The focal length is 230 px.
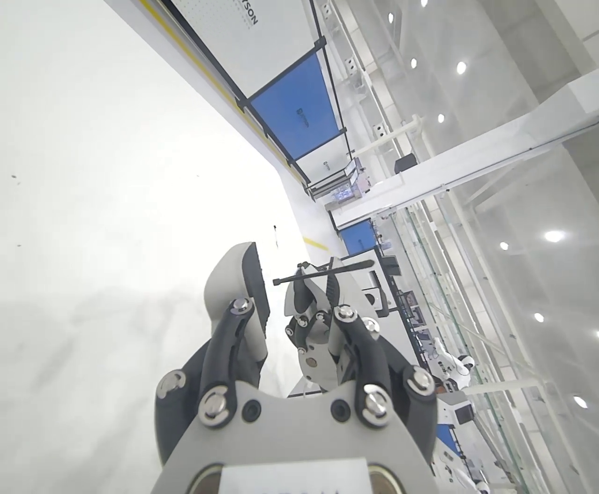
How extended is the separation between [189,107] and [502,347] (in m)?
5.517

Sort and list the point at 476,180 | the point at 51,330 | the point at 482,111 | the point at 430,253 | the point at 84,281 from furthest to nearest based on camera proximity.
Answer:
the point at 430,253 > the point at 476,180 > the point at 482,111 > the point at 84,281 > the point at 51,330

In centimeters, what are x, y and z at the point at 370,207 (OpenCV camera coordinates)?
(122.1, -81.7, 339.2)

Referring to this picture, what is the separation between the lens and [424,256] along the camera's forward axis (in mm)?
4541

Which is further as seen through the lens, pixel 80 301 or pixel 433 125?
pixel 433 125

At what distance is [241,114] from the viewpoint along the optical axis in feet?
7.532

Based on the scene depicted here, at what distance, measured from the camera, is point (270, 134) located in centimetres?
276.4

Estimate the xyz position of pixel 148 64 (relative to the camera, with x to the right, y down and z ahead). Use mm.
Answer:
(-218, -294, 310)

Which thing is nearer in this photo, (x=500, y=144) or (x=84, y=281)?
(x=84, y=281)

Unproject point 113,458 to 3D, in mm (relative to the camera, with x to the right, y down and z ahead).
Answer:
(-119, 131, 132)

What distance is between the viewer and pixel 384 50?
3.850 m

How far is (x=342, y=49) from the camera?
3.663 meters

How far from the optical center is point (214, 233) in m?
0.322

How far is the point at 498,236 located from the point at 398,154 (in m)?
2.161

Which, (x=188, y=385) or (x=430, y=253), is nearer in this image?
(x=188, y=385)

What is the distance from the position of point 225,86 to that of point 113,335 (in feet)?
8.948

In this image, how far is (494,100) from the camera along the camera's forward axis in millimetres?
2473

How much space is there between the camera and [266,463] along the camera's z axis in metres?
0.051

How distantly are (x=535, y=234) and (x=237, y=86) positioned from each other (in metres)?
4.046

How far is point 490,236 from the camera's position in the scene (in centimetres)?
354.4

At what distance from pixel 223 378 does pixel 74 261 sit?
0.556ft

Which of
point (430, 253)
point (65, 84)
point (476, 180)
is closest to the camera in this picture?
point (65, 84)

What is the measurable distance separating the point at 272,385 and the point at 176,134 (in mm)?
397
